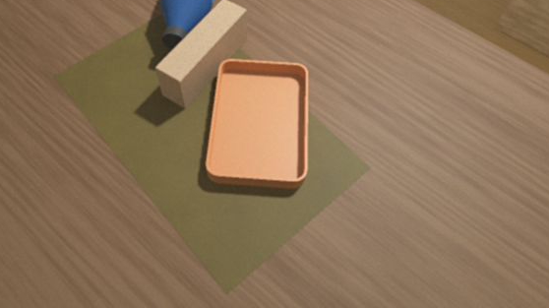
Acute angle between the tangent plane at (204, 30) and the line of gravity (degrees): 90°
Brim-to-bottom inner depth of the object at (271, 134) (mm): 17 mm
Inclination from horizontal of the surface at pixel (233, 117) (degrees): 0°
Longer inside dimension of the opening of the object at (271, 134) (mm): 153 mm
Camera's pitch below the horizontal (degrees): 62°
